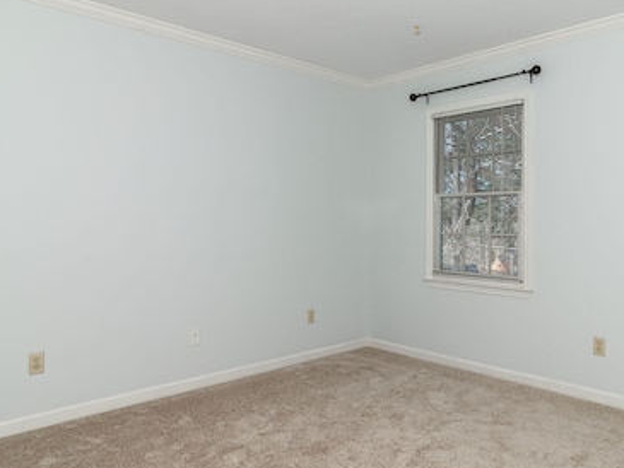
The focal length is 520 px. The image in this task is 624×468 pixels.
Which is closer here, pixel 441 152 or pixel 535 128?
pixel 535 128

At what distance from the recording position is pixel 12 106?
3.07m

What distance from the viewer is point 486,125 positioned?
398cm

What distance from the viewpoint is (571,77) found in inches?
134

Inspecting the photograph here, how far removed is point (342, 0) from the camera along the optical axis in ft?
10.1

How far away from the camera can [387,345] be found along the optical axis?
472 centimetres

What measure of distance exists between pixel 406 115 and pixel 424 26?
1177 millimetres

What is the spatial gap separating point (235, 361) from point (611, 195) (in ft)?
9.48

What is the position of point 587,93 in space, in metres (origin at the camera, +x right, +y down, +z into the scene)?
(1.85, -0.94, 3.32)

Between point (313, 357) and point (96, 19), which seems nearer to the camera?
point (96, 19)

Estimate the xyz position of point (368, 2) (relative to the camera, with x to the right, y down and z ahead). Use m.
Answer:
(0.34, -1.37, 3.07)

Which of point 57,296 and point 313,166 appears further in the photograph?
point 313,166

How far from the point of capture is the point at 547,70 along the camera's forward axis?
3518 millimetres

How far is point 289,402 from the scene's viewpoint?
3435 mm

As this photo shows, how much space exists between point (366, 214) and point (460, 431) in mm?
2418

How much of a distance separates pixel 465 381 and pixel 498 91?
2176 mm

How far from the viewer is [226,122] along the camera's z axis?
3945 mm

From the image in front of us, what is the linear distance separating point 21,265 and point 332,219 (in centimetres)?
237

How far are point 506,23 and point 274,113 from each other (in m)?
1.86

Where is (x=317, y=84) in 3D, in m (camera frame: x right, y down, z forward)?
(0.06, -1.29, 4.51)

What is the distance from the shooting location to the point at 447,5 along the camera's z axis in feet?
10.1
